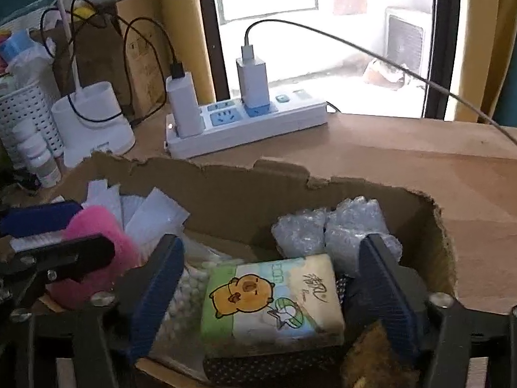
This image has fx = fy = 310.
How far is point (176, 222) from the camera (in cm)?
22.6
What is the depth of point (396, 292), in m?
0.080
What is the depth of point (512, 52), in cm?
65.9
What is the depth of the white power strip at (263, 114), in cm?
36.0
